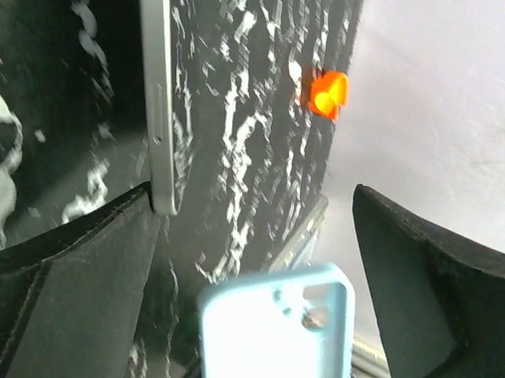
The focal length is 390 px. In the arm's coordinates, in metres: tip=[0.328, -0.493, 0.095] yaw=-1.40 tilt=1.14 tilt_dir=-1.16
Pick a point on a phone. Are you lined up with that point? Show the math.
Phone: at (170, 117)
Spot straight below the gripper: (124, 146)
Gap right in the picture ≈ -0.017 m (measured parallel to the ground, though from here the point appears right of the landing spot)
Gap up in the picture ≈ 0.038 m
Picture right, in the arm's axes = (cos(yaw), sin(yaw)) = (cos(-1.40), sin(-1.40)) = (0.170, -0.985)
Picture up, in the arm's axes = (-sin(yaw), cos(yaw)) = (0.985, 0.170)
Move = gap right × picture right + gap up × picture up = -0.017 × (0.170, -0.985) + 0.038 × (0.985, 0.170) = (0.035, 0.023) m
Target = tip + move = (0.328, -0.493) + (0.035, 0.023) = (0.363, -0.470) m
Distance to move = √(0.035² + 0.023²) = 0.042 m
Lined up (within 0.02 m)? 0.042 ≥ 0.02, so no
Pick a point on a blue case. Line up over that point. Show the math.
Blue case: at (256, 338)
Spot straight below the gripper: (124, 146)
Gap right in the picture ≈ -0.012 m (measured parallel to the ground, though from here the point appears right of the landing spot)
Gap up in the picture ≈ -0.088 m
Picture right, in the arm's axes = (cos(yaw), sin(yaw)) = (cos(-1.40), sin(-1.40)) = (0.170, -0.985)
Picture up, in the arm's axes = (-sin(yaw), cos(yaw)) = (0.985, 0.170)
Move = gap right × picture right + gap up × picture up = -0.012 × (0.170, -0.985) + (-0.088) × (0.985, 0.170) = (-0.089, -0.003) m
Target = tip + move = (0.328, -0.493) + (-0.089, -0.003) = (0.239, -0.496) m
Distance to move = √((-0.089)² + (-0.003)²) = 0.089 m
Lined up already (within 0.02 m)? 0.089 ≥ 0.02, so no
